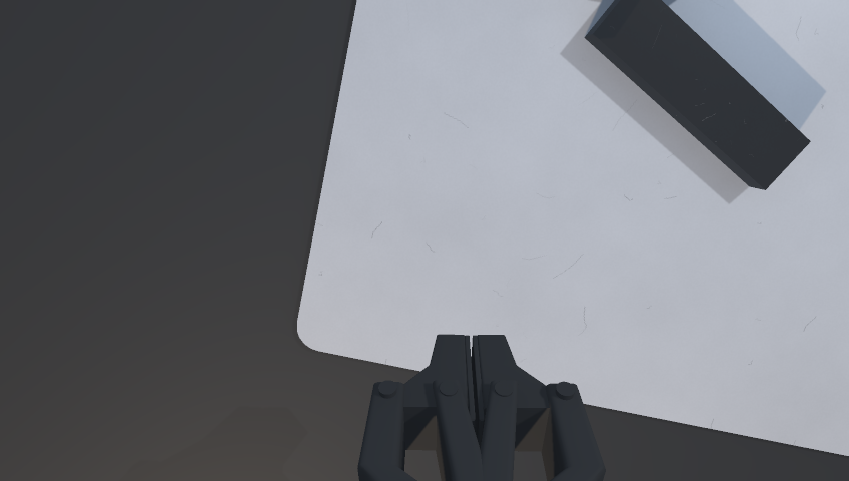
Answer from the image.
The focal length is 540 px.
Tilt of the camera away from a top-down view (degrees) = 13
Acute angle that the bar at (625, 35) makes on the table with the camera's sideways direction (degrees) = 38
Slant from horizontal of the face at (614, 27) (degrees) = 0
